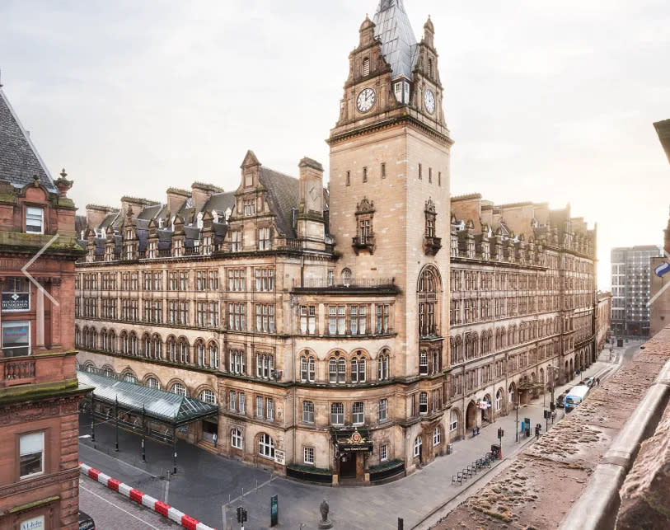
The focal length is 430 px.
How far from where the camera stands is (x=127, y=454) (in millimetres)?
38062

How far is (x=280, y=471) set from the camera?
111 feet

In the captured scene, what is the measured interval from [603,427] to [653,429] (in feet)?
4.44

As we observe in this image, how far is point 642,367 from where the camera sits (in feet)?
24.4

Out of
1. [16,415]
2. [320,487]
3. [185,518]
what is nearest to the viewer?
[16,415]

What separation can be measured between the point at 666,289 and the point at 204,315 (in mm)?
49570

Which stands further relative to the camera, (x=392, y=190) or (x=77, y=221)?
(x=77, y=221)

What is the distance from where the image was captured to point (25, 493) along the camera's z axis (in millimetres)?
18438

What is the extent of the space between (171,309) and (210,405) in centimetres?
1135

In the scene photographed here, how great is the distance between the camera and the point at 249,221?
37.1m

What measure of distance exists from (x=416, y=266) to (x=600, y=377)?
52.4 meters

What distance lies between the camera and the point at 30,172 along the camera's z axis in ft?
70.1

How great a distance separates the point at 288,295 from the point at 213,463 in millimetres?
15821

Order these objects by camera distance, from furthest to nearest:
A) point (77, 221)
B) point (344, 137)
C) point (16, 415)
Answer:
point (77, 221), point (344, 137), point (16, 415)

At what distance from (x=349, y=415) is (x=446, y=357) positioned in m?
11.1

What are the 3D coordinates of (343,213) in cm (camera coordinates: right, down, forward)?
(75, -466, 3947)

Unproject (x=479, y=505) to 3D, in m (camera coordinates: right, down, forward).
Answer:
(1.23, 2.05, 3.68)

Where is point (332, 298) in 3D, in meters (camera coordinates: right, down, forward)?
(-0.19, 2.60, 33.22)

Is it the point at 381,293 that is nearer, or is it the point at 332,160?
the point at 381,293

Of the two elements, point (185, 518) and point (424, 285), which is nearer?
point (185, 518)

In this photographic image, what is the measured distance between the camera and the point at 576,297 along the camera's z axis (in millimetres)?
74000

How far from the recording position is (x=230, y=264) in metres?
38.5

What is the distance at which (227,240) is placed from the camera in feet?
127
